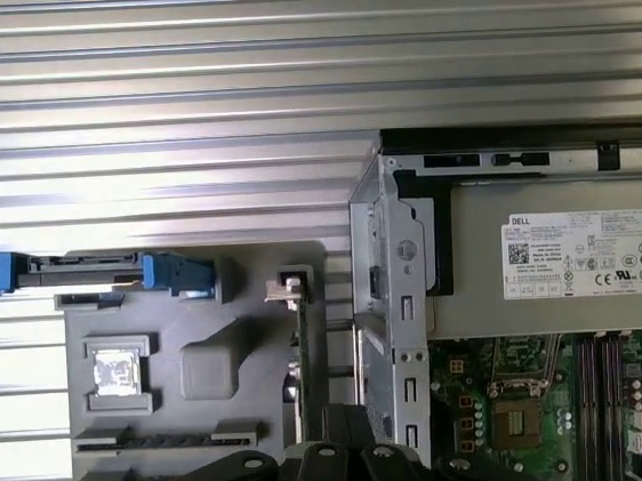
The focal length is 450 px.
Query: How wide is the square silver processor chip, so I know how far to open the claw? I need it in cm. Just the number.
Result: 3.6
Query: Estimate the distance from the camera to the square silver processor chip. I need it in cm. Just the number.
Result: 35.9
